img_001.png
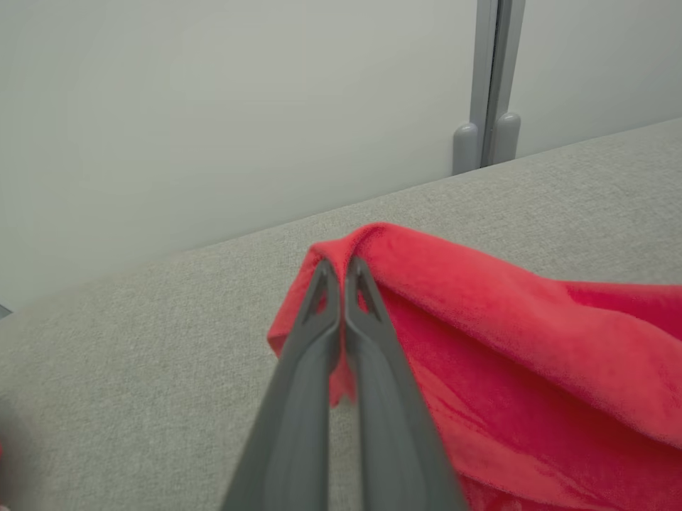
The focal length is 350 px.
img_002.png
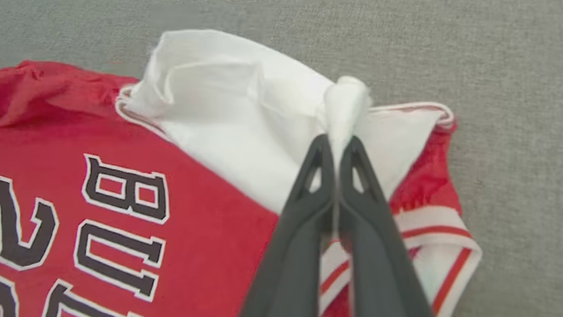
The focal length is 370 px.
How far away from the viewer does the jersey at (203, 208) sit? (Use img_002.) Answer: around 194 mm
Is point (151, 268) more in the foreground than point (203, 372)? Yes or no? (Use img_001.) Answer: no
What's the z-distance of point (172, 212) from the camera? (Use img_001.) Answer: around 593 mm
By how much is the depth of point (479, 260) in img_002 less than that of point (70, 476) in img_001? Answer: 55 mm
